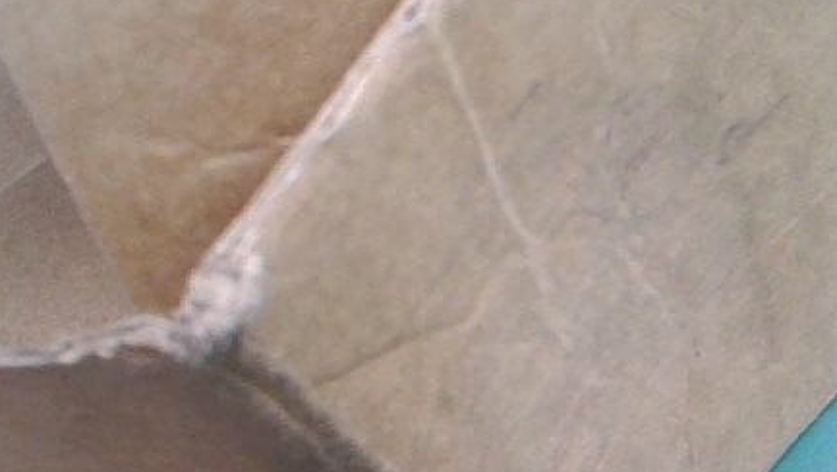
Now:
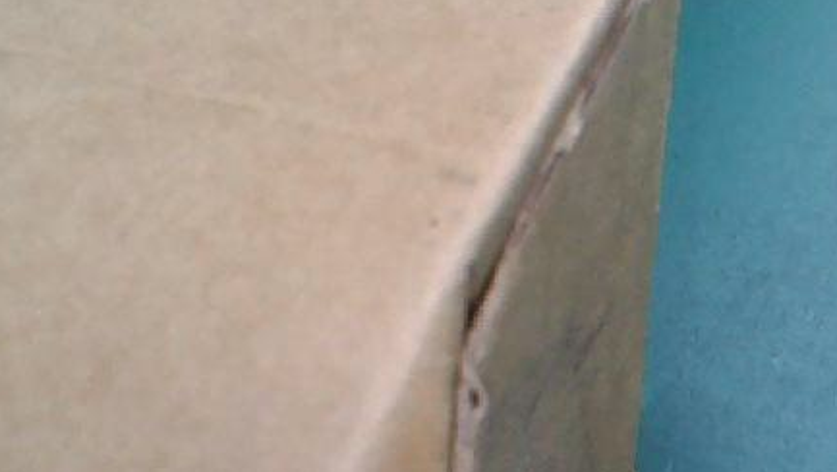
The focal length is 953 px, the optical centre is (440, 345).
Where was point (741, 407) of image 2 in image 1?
out of view
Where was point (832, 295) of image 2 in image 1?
out of view
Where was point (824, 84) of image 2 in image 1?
out of view
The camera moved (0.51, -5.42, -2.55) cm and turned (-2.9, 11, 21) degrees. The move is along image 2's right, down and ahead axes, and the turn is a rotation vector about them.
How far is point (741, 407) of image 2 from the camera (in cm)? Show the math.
In image 1: out of view, so can't triangulate
Depth by eye ≈ 26.6 cm
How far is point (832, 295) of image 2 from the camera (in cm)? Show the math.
In image 1: out of view, so can't triangulate
Depth by eye ≈ 26.8 cm
